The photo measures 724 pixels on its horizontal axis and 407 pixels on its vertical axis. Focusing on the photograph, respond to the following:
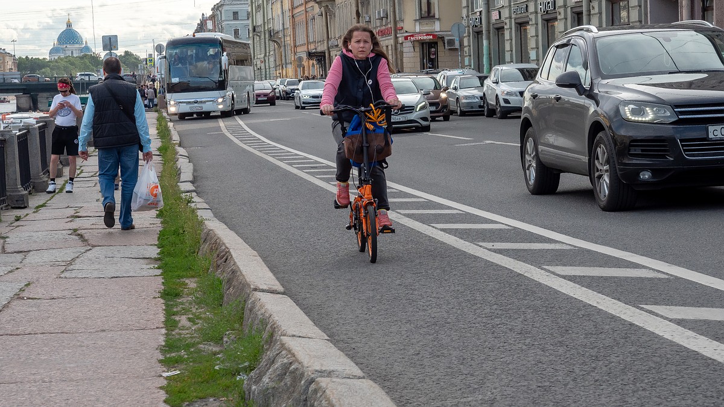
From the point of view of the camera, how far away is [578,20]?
4209 cm

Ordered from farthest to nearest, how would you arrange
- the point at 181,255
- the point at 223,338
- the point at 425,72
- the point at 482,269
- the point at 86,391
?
1. the point at 425,72
2. the point at 181,255
3. the point at 482,269
4. the point at 223,338
5. the point at 86,391

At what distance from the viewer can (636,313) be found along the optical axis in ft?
18.2

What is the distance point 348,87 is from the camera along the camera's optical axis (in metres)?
7.82

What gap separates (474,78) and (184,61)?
519 inches

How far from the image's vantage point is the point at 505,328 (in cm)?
543

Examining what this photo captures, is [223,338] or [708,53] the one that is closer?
[223,338]

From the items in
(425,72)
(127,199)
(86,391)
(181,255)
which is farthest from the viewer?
(425,72)

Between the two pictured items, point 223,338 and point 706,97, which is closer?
point 223,338

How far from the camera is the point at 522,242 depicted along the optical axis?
8.30 meters

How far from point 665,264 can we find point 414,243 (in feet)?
7.39

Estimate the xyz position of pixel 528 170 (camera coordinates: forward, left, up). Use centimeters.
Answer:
(1209, -193, 38)

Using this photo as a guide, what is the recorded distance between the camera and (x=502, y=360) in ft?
15.7

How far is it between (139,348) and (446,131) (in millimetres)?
22273

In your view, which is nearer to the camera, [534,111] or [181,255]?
[181,255]

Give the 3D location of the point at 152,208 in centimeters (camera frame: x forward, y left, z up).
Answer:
(1063, 214, -6)

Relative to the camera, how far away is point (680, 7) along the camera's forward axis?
32750mm

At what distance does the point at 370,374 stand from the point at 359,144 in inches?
126

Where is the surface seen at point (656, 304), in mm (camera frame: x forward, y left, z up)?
(5770, -1633, -559)

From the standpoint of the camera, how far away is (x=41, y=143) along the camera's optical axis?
17.3 meters

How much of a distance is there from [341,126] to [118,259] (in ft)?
7.28

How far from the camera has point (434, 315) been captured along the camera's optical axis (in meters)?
5.84

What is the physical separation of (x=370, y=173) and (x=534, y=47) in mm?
39540
